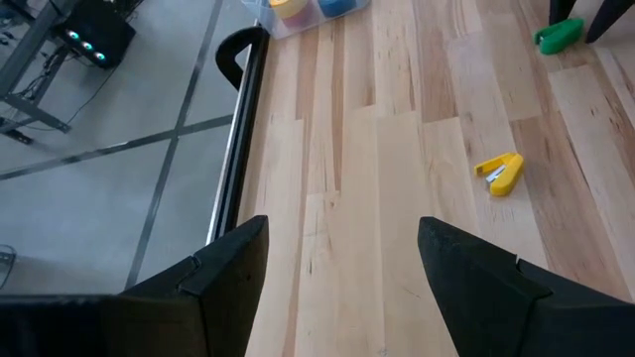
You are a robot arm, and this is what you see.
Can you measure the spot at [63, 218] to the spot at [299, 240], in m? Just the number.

2.546

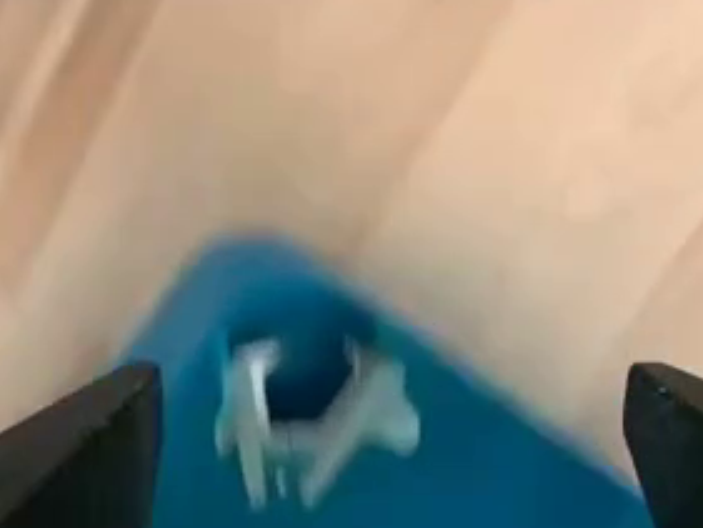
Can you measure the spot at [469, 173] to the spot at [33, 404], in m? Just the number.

0.131

